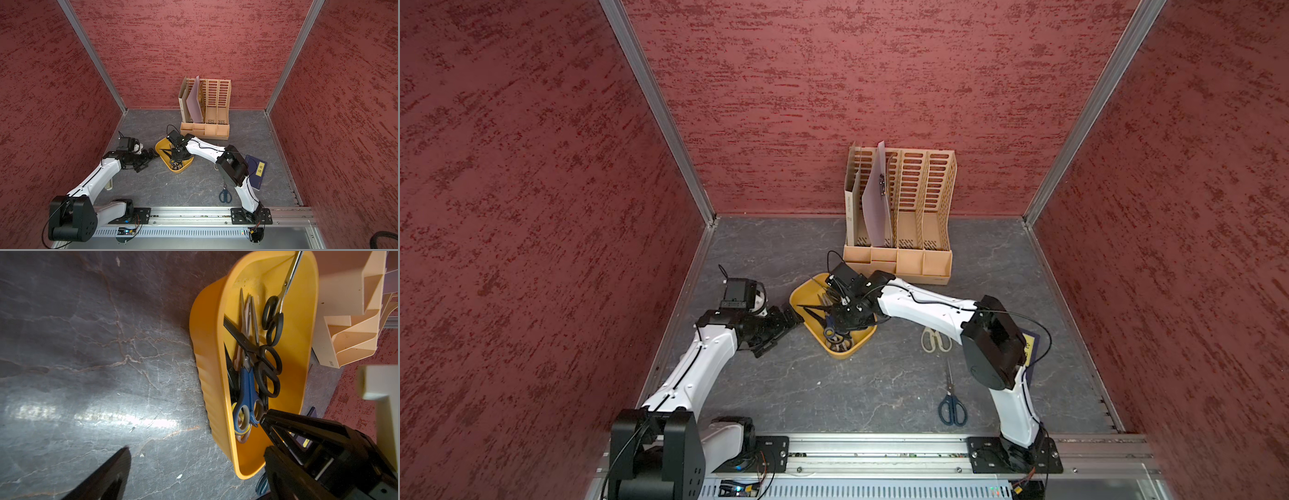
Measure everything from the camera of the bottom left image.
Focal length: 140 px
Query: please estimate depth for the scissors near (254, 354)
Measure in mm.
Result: ~189 mm.
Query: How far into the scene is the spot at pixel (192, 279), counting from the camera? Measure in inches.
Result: ~6 in.
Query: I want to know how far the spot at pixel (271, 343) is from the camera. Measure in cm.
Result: ~20 cm.
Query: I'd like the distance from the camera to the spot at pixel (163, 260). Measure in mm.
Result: ~127 mm.
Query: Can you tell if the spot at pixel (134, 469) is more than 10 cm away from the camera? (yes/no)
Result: Yes.
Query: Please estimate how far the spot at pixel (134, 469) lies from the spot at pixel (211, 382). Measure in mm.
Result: ~135 mm.
